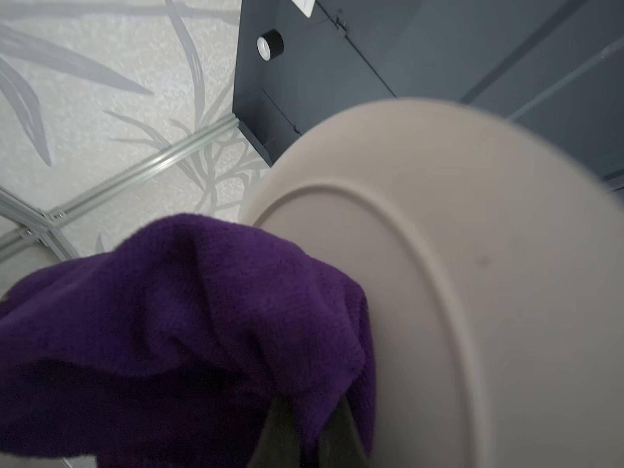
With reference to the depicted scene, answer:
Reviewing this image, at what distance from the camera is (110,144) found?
58.8 cm

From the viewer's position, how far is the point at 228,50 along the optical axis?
628 millimetres

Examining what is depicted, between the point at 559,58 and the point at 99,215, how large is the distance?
2485 mm

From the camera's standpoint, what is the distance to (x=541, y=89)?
5.784ft

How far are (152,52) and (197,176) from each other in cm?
33.1

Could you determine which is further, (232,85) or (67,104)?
(232,85)

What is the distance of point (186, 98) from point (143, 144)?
158mm

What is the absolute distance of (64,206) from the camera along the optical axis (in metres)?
0.623

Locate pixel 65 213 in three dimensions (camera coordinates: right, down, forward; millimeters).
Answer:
(-593, -47, 621)

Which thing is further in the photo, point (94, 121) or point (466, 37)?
point (466, 37)

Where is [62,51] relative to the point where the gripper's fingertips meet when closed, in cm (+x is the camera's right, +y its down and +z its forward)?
(-38.0, -31.1, 29.8)

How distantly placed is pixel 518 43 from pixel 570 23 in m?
0.249

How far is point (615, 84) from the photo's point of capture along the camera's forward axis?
4.655ft

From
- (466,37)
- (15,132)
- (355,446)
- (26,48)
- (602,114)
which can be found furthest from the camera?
(466,37)

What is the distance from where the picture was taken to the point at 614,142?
153.4 cm

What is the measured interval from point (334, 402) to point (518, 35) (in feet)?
8.015

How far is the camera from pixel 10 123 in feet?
1.359

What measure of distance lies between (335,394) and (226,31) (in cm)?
71.8

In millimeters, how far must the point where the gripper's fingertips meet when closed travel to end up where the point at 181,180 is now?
793

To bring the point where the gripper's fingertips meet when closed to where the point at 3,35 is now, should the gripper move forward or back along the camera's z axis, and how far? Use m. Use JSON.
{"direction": "forward", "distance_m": 0.239}

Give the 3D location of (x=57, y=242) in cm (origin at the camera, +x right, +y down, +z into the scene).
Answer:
(-59.2, 1.8, 60.2)

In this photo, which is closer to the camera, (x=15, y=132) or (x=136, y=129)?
(x=15, y=132)

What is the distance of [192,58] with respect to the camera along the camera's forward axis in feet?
1.875

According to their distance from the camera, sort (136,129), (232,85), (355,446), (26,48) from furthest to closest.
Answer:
1. (232,85)
2. (136,129)
3. (26,48)
4. (355,446)

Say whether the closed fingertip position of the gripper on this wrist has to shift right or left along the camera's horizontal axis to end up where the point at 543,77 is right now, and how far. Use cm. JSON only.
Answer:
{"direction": "right", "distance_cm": 151.8}

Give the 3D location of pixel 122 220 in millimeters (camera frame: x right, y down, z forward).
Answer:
(-499, -32, 682)

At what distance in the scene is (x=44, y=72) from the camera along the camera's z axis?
15.60 inches
